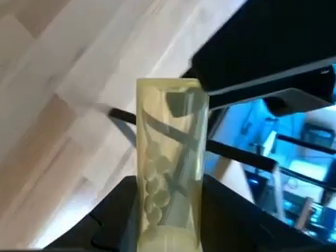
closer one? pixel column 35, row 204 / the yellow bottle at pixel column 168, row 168 the yellow bottle at pixel column 168, row 168
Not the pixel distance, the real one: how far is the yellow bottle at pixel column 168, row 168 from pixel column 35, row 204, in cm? about 23.1 centimeters
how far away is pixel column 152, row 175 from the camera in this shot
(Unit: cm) about 10.2 centimeters
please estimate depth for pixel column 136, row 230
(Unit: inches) about 3.5 inches
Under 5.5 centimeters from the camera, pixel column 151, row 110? no
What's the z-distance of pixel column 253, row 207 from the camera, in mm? about 80 millimeters
